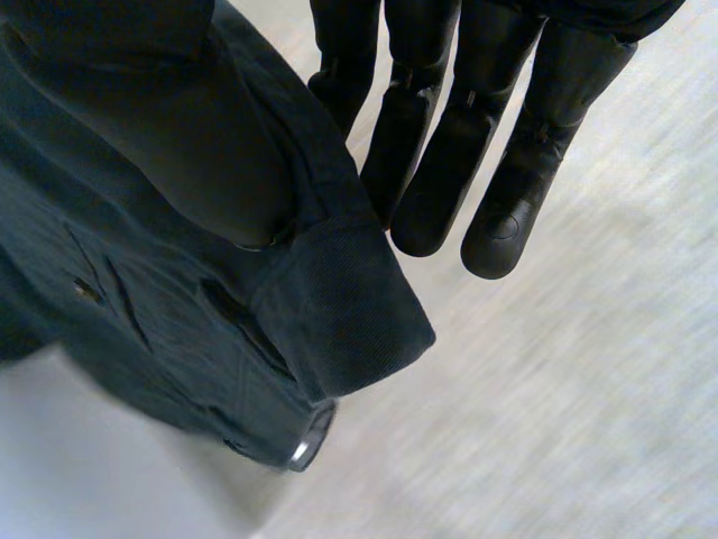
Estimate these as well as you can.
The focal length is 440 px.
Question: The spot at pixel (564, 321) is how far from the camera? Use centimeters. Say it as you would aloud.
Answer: forty-nine centimetres

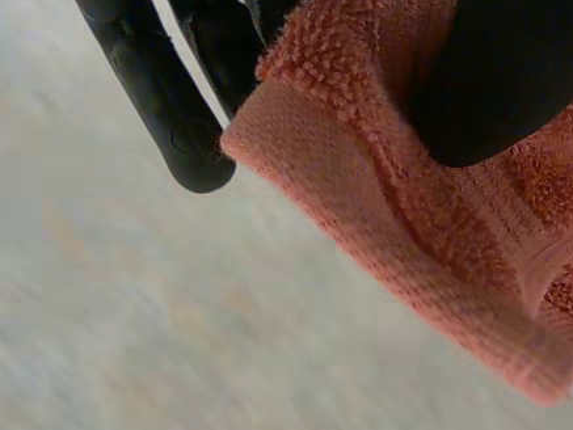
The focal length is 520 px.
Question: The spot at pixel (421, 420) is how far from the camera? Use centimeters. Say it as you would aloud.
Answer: fifty-four centimetres

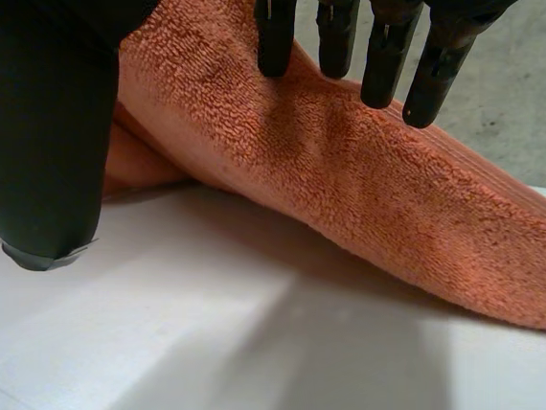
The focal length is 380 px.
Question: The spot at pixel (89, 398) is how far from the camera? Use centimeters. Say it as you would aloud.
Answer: fifteen centimetres

